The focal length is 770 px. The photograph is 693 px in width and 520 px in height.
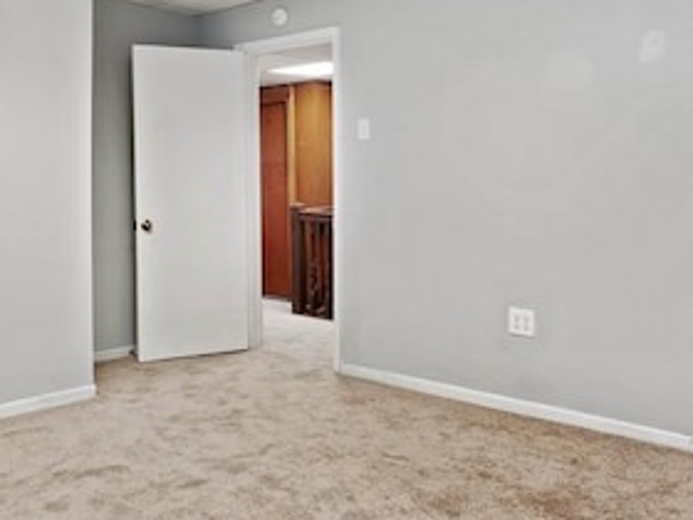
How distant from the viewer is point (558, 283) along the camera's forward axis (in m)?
3.93

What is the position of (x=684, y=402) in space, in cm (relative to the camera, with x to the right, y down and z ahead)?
(142, 60, 362)

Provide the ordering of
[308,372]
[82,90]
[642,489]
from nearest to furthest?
1. [642,489]
2. [82,90]
3. [308,372]

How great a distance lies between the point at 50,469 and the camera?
301cm

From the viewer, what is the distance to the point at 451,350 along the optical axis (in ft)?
14.1

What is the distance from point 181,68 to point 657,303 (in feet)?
10.1

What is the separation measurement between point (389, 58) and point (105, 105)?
1837 millimetres

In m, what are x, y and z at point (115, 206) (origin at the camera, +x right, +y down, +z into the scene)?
(-1.53, -0.35, 4.84)

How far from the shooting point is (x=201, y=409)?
390cm

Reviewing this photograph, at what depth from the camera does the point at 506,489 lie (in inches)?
122

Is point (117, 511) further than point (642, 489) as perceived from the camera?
No

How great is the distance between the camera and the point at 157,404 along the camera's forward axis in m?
3.94

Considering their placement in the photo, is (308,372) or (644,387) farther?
(308,372)

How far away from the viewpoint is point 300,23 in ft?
15.6

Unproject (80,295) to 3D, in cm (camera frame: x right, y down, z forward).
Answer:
(-142, 19, 392)

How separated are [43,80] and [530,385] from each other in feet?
9.49

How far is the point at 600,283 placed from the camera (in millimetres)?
3807

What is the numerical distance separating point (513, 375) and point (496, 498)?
1189 millimetres

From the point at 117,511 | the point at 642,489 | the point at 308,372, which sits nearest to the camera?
the point at 117,511

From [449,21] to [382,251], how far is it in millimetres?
1325

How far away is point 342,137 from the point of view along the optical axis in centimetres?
461

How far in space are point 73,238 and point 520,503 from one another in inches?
96.0

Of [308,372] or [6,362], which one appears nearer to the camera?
[6,362]
